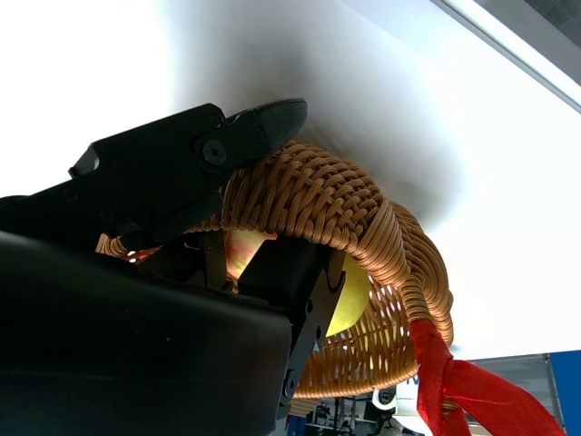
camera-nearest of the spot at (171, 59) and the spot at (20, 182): the spot at (171, 59)
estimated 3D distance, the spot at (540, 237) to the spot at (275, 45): 0.20 m
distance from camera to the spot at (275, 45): 0.15 m
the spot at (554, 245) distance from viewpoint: 0.23 m
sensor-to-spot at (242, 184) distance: 0.12 m
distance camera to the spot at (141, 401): 0.06 m
